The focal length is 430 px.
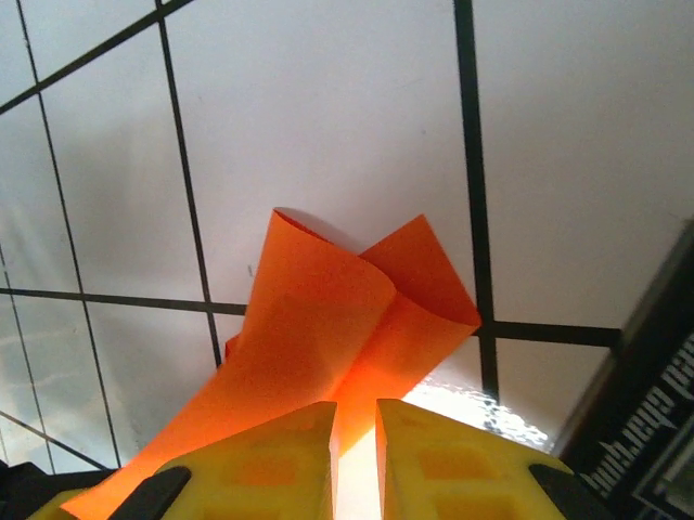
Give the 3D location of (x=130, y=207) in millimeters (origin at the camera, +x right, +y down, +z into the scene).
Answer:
(-87, -23, 172)

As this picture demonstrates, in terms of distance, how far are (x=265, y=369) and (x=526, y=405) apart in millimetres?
76

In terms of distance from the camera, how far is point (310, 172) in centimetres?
11.8

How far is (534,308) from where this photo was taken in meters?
0.091

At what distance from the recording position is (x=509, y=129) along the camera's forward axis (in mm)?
87

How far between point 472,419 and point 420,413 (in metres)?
0.030

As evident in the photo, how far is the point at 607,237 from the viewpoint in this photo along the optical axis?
8.1cm

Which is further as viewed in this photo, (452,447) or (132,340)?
(132,340)

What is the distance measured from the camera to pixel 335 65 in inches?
4.21

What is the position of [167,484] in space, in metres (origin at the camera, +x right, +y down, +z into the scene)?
(-0.025, 0.031, 0.060)

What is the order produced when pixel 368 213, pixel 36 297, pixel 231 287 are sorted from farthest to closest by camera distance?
pixel 36 297 → pixel 231 287 → pixel 368 213

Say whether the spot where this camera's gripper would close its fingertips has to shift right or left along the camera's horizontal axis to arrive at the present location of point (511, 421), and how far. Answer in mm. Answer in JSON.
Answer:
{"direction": "right", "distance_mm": 36}

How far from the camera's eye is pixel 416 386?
112 millimetres

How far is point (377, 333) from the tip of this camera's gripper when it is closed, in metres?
0.027

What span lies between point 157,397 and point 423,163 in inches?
6.23

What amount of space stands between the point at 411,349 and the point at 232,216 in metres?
0.072

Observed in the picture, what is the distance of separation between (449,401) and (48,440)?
0.296m

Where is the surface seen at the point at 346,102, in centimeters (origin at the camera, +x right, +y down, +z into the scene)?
(0.0, -4.1, 10.7)

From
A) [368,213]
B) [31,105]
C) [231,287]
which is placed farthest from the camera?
[31,105]

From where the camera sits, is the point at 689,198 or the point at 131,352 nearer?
the point at 689,198

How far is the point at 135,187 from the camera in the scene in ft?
0.550

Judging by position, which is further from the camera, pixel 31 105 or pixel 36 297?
pixel 36 297

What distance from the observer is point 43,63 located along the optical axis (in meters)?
0.189

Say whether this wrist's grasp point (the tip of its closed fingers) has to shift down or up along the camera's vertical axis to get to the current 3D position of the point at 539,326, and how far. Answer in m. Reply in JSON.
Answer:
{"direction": "up", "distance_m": 0.021}

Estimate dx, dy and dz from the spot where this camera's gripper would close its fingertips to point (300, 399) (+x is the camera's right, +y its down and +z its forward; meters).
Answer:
(-0.016, 0.006, 0.034)

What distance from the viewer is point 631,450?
69 millimetres
